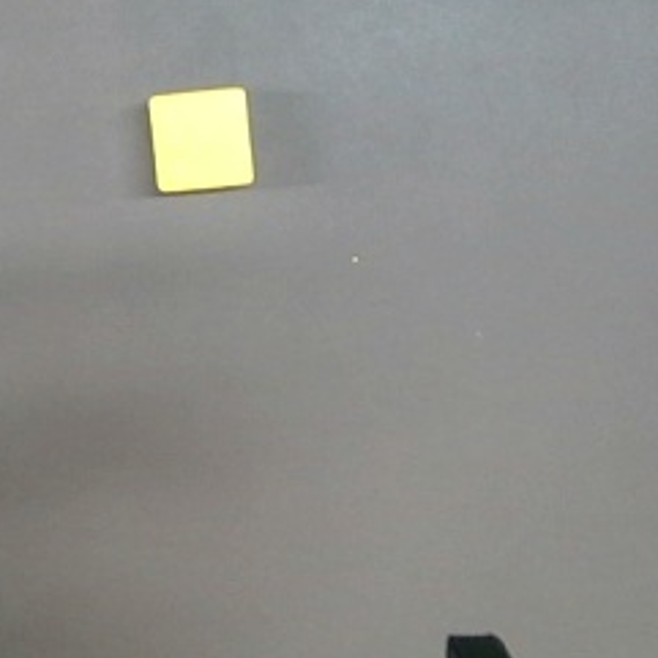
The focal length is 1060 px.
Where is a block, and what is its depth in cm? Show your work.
Location: (203, 146)
Opposite edges: (196, 90), (206, 190)
Size in the image = √((206 - 196)² + (190 - 90)²) = 100 px
Real size ≈ 5.1 cm
Distance from the camera = focal length × real size / size in the image = 1060 × 5.1 / 100 = 54.1 cm
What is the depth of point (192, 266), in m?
0.590
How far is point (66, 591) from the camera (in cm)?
61.8
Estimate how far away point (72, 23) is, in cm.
57.4
